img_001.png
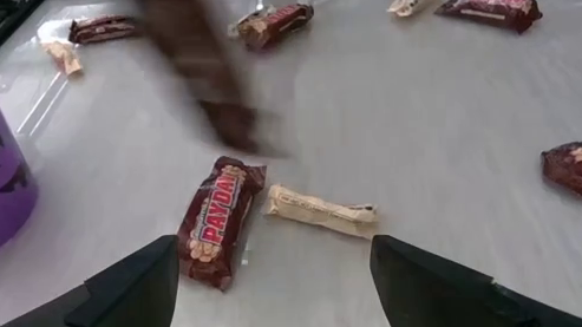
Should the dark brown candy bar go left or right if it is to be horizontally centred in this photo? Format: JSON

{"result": "left"}

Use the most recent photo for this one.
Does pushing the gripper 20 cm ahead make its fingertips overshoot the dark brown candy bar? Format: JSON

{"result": false}

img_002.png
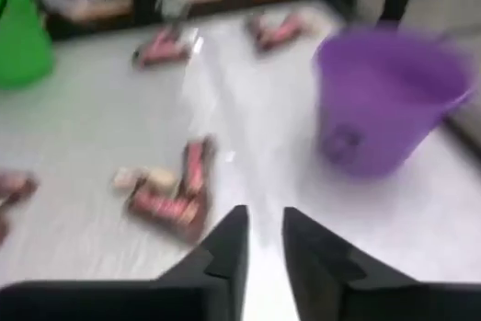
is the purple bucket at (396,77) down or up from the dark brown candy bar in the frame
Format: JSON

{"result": "up"}

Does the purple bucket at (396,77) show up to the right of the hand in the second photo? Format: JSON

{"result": true}

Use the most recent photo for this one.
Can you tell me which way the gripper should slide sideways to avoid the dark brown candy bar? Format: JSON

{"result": "right"}

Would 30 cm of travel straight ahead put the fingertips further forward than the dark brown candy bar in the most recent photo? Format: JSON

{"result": true}

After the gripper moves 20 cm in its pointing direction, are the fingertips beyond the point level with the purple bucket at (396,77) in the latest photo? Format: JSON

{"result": false}

